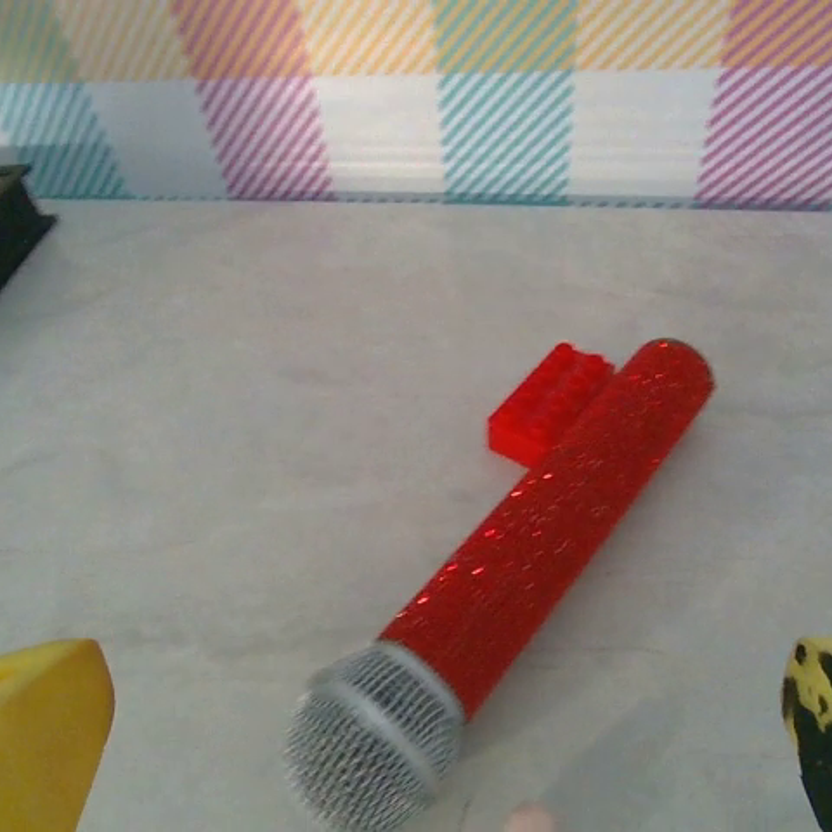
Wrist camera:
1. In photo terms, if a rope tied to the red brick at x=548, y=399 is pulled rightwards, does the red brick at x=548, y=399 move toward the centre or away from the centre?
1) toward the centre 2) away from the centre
2
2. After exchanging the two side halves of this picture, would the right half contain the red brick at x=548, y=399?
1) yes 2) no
2
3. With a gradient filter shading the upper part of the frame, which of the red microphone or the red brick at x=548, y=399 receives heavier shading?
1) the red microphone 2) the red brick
2
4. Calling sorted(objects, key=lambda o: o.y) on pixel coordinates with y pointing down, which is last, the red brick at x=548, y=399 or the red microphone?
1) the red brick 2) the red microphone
2
